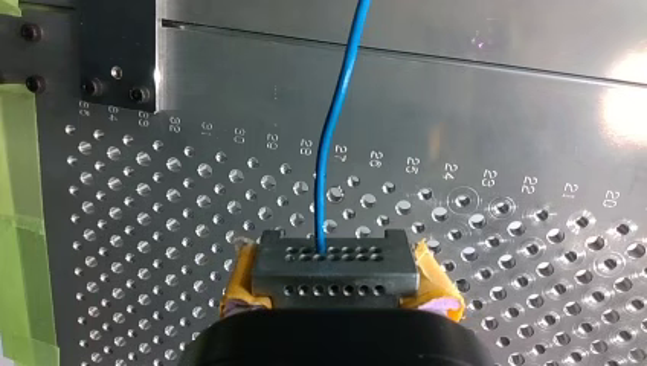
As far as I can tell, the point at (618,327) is 10 in from the camera.
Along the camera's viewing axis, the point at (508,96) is 9 in out.
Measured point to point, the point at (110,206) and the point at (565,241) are 11 in apart.
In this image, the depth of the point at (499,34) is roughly 9 in.
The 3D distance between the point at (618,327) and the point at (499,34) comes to 7 in.
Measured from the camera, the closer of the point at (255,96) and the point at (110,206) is the point at (255,96).
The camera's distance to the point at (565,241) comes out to 10 in.
